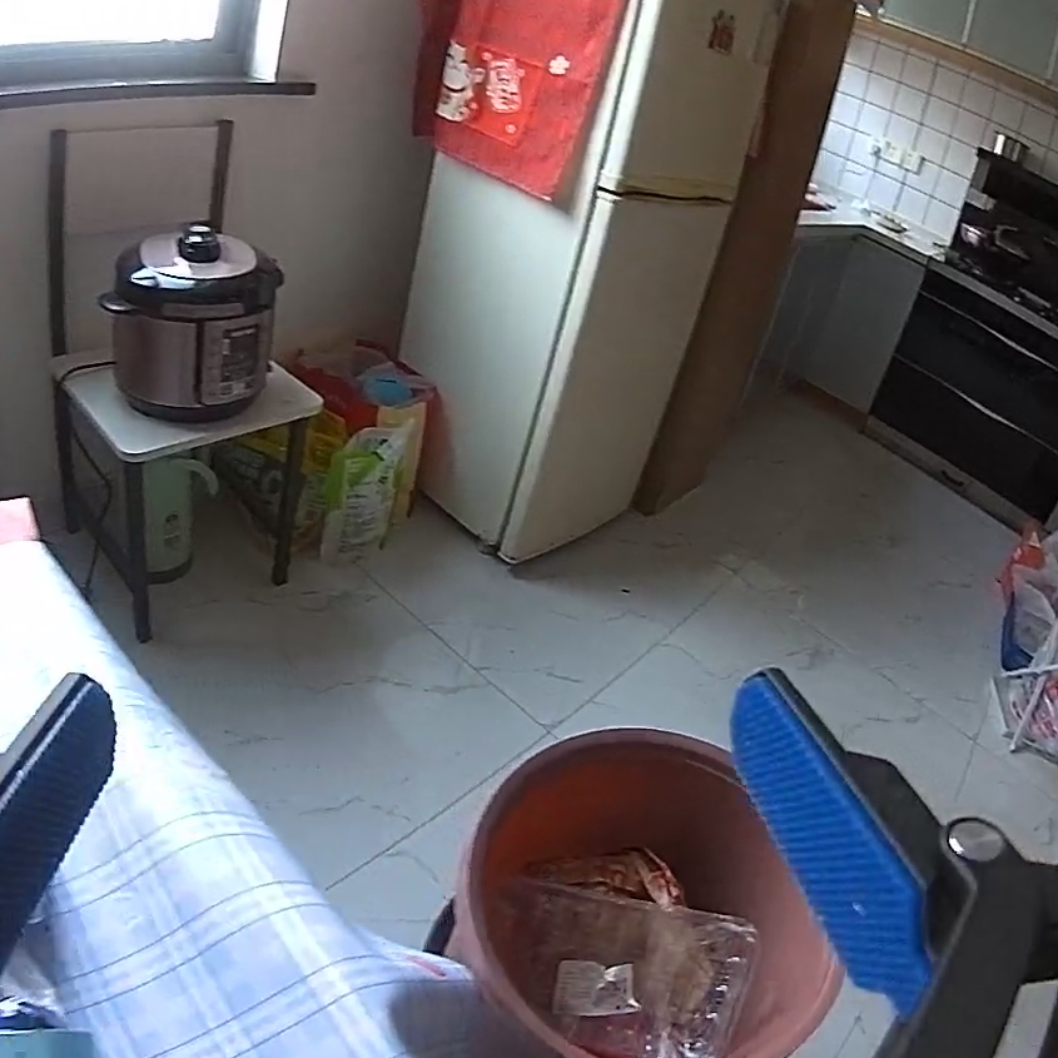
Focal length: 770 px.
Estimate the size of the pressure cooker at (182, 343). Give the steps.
Actual span ≈ 31.8 cm
Edge pixels: (171, 420), (201, 224)
Apparent span = √((201 − 171)² + (420 − 224)²) = 198 px
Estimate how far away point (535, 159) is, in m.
1.361
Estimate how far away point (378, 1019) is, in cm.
25.6
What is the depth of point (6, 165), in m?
1.106
